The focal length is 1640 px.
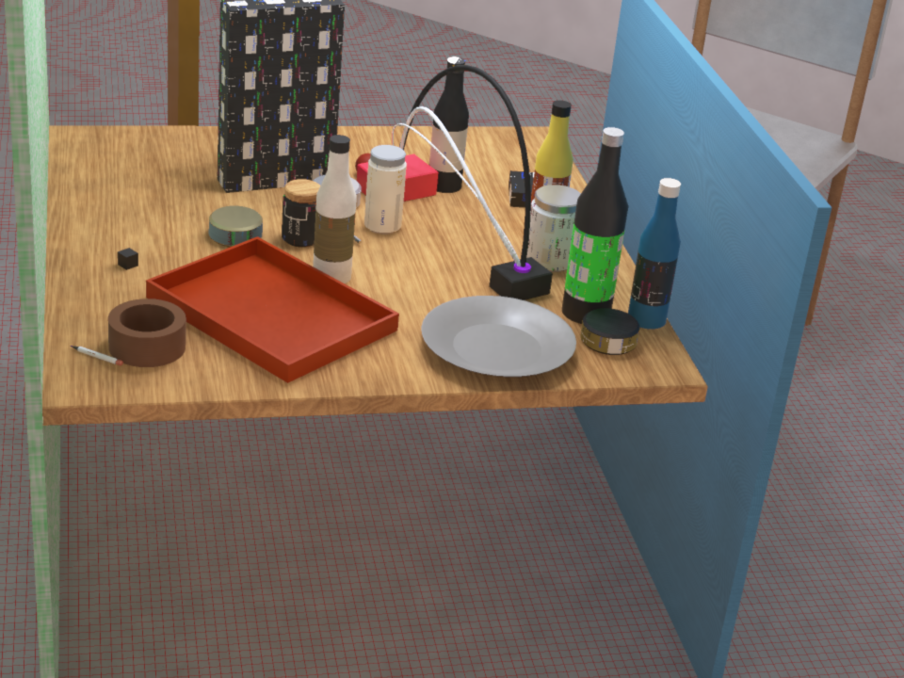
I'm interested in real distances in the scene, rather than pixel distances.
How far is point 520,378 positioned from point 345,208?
37.7 cm

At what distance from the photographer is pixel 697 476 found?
2.696 metres

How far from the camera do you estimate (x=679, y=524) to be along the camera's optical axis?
278.5 centimetres

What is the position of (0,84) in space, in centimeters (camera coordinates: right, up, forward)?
(-125.5, 70.8, 454.6)

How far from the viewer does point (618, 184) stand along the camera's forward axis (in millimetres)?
2379

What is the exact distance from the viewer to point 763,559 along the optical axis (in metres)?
3.008

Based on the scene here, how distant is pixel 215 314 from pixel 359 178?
1.619 ft

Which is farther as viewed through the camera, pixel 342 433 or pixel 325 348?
pixel 342 433

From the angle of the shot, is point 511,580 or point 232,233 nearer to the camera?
point 232,233

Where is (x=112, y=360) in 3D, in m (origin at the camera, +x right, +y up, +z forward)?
(-0.469, -0.029, 2.260)

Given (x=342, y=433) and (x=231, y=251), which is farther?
(x=342, y=433)

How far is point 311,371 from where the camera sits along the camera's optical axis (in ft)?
7.513

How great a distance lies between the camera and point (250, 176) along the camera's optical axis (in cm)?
274.4

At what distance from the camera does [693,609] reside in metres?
2.729

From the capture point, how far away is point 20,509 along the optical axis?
115.68 inches

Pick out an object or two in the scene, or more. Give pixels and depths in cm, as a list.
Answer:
- pen (98, 355): 226.7 cm

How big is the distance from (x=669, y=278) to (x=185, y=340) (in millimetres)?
721

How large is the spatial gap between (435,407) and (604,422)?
37.82 inches
